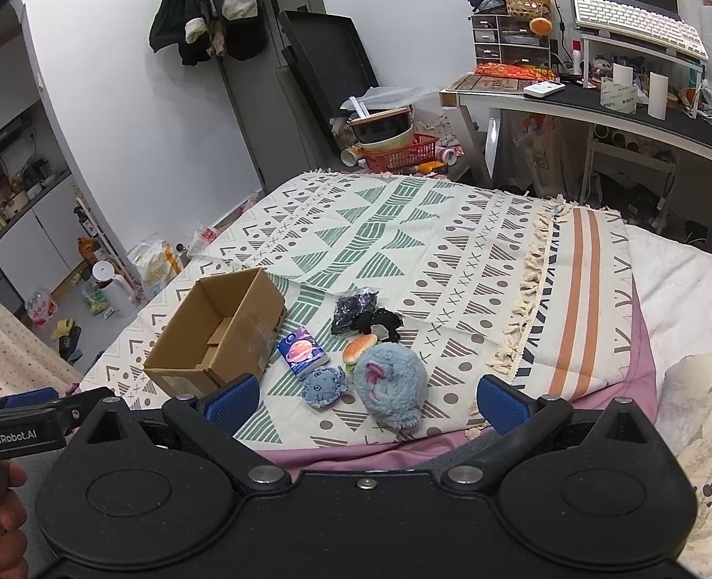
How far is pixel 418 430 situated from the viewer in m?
0.349

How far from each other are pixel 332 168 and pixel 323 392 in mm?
806

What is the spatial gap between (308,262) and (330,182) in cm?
30.6

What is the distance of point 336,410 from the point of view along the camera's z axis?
39.7 cm

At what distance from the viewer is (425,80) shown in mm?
993

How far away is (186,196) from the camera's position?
4.976 ft

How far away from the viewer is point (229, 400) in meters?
0.103

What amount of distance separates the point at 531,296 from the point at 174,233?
1599mm

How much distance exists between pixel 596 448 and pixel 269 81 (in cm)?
170.4

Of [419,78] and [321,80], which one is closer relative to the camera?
[321,80]

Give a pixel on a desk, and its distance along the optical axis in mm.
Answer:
[585,108], 454 mm

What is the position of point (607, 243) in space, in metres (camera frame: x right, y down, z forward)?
(0.427, -0.082, 0.462)

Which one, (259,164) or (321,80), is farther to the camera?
(259,164)

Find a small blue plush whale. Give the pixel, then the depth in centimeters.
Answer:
(324, 386), 40.5 centimeters

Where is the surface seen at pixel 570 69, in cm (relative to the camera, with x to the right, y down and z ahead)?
(55.7, -58.6, 62.0)

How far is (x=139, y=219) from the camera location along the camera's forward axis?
4.394 feet

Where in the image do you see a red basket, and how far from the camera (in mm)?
(400, 156), 810 mm

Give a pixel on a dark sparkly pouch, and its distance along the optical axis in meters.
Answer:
(353,310), 0.467 meters

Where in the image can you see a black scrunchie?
[387,322]

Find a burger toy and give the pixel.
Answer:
(359, 349)

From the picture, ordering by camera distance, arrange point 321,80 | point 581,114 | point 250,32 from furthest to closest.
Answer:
point 250,32 → point 321,80 → point 581,114

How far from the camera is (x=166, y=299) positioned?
0.677m

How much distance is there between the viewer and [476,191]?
66.5cm
